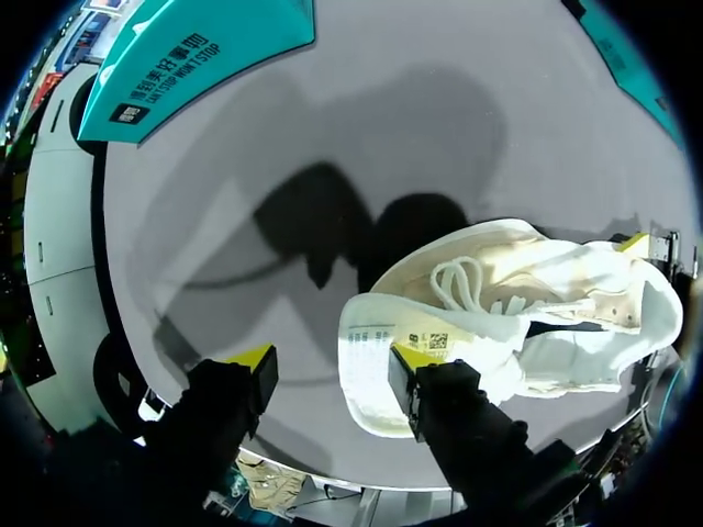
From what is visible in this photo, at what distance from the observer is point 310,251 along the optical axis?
0.199 m

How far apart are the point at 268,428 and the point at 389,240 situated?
0.329m

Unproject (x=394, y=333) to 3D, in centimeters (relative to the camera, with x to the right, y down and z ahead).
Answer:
(2.9, 4.0, 12.6)

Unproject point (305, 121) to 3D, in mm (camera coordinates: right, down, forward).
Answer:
(-33, -125, 176)

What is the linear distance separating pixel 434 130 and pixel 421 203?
0.062 m

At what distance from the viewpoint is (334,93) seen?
0.164m

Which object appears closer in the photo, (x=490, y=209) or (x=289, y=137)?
(x=490, y=209)

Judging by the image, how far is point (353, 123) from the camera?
0.166 meters

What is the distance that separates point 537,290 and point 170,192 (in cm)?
42.1

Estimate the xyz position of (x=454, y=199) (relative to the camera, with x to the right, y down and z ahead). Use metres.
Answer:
(0.083, -0.048, 0.158)

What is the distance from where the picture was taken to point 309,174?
0.185m

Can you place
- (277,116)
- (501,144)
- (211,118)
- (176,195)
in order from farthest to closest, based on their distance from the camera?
(176,195) → (211,118) → (277,116) → (501,144)

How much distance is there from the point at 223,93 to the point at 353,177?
0.199 metres

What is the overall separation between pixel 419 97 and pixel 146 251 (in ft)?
1.414

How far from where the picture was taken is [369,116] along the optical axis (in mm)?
161

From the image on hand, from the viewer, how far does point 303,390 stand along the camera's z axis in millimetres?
236

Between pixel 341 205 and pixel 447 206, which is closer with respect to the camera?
pixel 447 206

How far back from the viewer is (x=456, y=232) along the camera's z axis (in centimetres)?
15.5

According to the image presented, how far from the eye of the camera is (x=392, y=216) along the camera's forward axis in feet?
0.571

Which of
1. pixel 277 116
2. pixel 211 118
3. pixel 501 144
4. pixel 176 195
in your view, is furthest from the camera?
pixel 176 195

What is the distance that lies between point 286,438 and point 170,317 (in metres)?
0.264

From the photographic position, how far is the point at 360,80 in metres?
0.155

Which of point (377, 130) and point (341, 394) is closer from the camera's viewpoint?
point (377, 130)
